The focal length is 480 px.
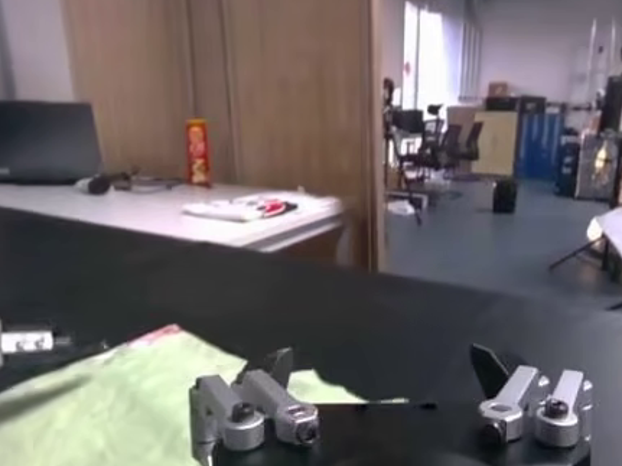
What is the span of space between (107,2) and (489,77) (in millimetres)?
5892

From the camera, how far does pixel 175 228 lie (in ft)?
3.210

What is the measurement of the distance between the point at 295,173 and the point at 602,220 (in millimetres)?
2181

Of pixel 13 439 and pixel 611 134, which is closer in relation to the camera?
pixel 13 439

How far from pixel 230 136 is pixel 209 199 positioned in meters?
0.454

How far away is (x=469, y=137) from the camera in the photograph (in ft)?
23.215

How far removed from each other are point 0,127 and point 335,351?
1553 mm

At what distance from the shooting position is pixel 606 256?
299.1cm

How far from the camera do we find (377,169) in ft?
3.648

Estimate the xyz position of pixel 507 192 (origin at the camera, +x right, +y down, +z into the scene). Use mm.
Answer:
(2090, -431, 4879)

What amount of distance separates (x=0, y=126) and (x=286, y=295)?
140.3 cm

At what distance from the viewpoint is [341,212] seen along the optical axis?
1.226 metres

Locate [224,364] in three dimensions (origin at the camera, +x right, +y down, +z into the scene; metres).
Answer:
(-0.071, 0.109, 0.398)

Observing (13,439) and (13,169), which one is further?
(13,169)

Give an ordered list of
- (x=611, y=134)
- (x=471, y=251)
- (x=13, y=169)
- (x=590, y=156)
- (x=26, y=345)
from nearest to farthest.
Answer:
(x=26, y=345) < (x=13, y=169) < (x=611, y=134) < (x=471, y=251) < (x=590, y=156)

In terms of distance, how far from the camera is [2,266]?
768 mm

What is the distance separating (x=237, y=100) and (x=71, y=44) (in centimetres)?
84.5

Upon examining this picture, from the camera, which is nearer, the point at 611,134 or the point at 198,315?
the point at 198,315

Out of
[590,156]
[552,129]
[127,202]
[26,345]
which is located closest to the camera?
[26,345]

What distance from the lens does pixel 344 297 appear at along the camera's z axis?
0.588 metres

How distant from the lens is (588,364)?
404 millimetres

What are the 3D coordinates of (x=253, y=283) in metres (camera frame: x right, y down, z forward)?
(-0.077, 0.069, 0.654)

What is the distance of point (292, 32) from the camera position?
1517 millimetres
